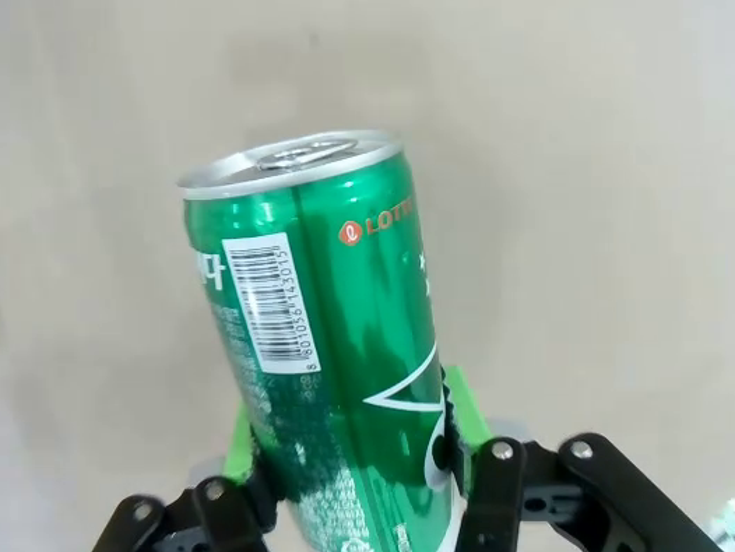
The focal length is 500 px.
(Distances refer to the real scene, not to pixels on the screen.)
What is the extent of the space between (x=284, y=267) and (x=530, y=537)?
0.297 meters

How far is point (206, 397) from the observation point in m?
0.241

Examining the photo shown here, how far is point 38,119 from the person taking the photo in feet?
0.620

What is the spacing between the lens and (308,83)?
0.665 feet

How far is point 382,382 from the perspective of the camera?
0.112 meters

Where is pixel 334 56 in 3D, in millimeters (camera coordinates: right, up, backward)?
(-14, 93, -200)

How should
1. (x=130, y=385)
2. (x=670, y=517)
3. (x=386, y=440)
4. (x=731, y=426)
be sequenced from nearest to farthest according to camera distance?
(x=670, y=517)
(x=386, y=440)
(x=130, y=385)
(x=731, y=426)

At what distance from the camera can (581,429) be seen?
10.98 inches

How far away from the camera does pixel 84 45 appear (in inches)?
7.18

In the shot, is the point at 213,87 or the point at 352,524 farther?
the point at 213,87

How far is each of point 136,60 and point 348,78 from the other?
9.4 centimetres

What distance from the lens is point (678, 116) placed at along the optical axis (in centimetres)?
23.0

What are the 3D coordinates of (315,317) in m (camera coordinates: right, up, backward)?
(-0.011, -0.009, -0.104)

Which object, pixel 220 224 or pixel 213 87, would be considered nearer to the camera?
pixel 220 224

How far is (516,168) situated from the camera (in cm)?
22.7

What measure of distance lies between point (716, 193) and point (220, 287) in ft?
0.925

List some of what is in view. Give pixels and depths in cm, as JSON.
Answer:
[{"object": "green can", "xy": [319, 366], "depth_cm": 10.8}]

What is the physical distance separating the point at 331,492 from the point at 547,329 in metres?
0.173
